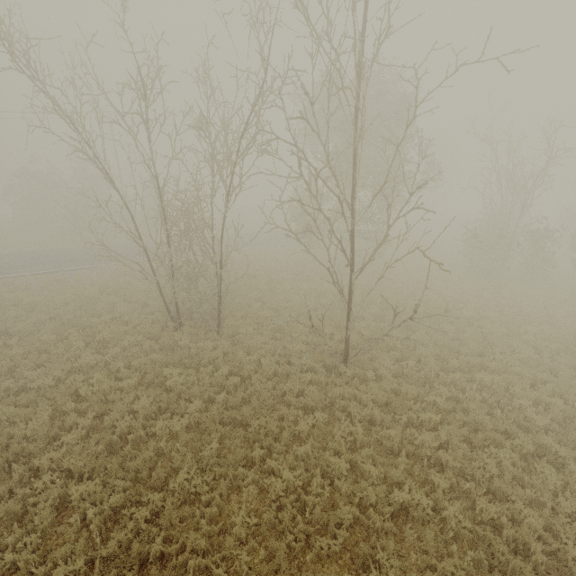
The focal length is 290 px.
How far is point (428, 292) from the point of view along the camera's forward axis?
18234mm

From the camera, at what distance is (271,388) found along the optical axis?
9859 millimetres

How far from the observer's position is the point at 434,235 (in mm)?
34938

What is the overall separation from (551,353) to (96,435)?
17260mm

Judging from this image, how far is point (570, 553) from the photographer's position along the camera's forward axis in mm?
5566

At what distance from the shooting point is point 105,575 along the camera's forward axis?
5.16 meters

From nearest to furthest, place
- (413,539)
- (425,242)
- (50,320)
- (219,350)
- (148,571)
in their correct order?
(148,571), (413,539), (219,350), (50,320), (425,242)

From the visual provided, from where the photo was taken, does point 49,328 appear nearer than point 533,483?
No

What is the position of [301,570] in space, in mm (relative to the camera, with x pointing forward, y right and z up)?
(5527, 268, -5415)

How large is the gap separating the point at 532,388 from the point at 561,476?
11.2ft

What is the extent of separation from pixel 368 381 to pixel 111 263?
2047 centimetres

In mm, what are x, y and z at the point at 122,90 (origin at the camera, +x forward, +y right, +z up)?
(10758, -6169, 7379)

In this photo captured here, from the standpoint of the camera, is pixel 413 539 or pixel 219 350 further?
pixel 219 350

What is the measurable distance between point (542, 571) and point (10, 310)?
21.5 meters

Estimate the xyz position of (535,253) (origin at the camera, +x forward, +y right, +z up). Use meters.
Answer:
(19.72, 16.91, 2.37)

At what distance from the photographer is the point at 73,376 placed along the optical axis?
9.36 meters

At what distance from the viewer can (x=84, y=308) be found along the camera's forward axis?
14.8m

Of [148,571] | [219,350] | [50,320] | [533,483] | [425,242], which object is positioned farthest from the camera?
[425,242]

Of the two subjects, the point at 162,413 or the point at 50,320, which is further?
the point at 50,320

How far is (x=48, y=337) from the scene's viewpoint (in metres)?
12.4

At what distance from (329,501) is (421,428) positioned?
3734mm
